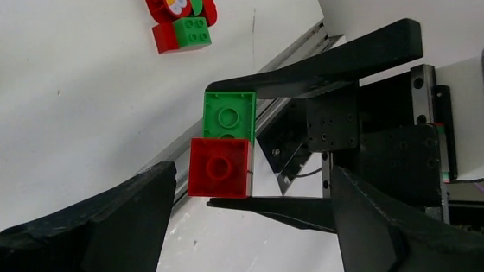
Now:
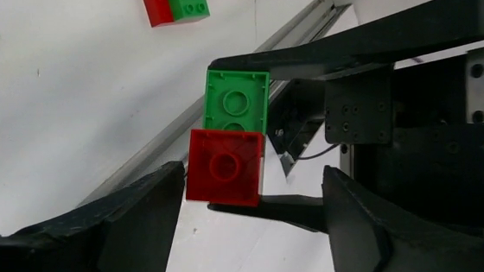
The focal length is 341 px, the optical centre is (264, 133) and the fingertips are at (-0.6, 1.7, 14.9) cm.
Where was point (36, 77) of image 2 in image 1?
[56, 96]
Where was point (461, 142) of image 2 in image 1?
[409, 141]
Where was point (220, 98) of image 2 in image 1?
[216, 114]
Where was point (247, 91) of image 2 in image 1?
[237, 107]
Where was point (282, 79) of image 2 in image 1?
[267, 98]
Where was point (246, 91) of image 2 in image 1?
[237, 107]
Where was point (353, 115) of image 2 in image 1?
[329, 126]
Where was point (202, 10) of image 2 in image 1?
[205, 39]
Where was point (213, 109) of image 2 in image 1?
[210, 123]
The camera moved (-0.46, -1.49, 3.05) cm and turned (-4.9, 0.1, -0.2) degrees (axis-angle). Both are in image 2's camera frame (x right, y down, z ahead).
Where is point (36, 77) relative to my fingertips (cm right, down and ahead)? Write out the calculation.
Same point in image 1: (56, 96)
Lens distortion: small
Without the rotation = (56, 96) rotated by (4.9, -0.1, 0.2) degrees = (53, 65)
Parallax in x = 53 - 36 = 17 px
Pixels from centre = 53 - 264 = -211 px
Depth = (focal length * move right - pixels from centre * move ahead) / parallax = (341 * (-0.46) - (-211) * 3.05) / 17 = (-156.86 - (-643.55)) / 17 = 486.69 / 17 = 28.6 cm
Right of the camera ~ -19.4 cm
Down from the camera ~ -4.8 cm
From the fingertips = (right, down, depth) - fingertips = (-19.4, -4.8, 28.6) - (-0.6, 1.7, 14.9) = (-18.8, -6.5, 13.7) cm
Would the fingertips close on that exact spot? no
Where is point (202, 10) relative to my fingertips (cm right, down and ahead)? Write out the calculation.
Same point in image 1: (205, 39)
Lens distortion: small
Without the rotation = (205, 39) rotated by (4.9, -0.1, 0.2) degrees = (203, 7)
Parallax in y = 7 - 10 = -3 px, too small to triangulate
Depth ~ 36.5 cm
Right of the camera = (x - centre x) * depth / focal length = (202 - 264) * 36.5 / 341 = -6.6 cm
Down from the camera = (y - centre y) * depth / focal length = (10 - 133) * 36.5 / 341 = -13.2 cm
From the fingertips = (right, down, depth) - fingertips = (-6.6, -13.2, 36.5) - (-0.6, 1.7, 14.9) = (-6.0, -14.9, 21.6) cm
Would the fingertips close on that exact spot? no
